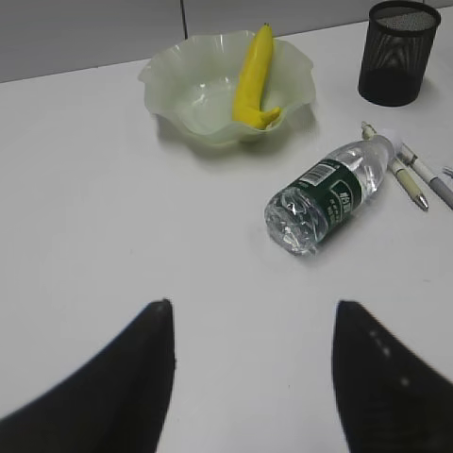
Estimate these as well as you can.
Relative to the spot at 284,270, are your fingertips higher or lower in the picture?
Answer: lower
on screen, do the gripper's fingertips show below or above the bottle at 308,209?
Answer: below
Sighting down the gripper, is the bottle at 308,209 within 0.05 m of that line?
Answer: no
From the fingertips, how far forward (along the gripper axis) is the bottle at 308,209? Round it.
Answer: about 28 cm
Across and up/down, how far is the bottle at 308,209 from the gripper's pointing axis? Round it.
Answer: right by 5 cm and down by 7 cm
